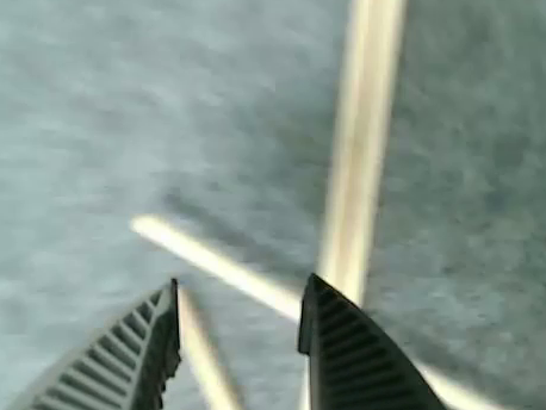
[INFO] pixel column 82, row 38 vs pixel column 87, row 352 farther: pixel column 82, row 38
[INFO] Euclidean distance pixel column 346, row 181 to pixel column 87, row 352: 9.0 centimetres
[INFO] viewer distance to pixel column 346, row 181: 15.8 centimetres
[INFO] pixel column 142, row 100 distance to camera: 16.7 centimetres
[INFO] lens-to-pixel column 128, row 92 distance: 16.8 centimetres
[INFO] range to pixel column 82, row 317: 17.7 centimetres
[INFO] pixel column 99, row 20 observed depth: 16.7 centimetres
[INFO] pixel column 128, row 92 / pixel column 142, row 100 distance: 0.5 centimetres
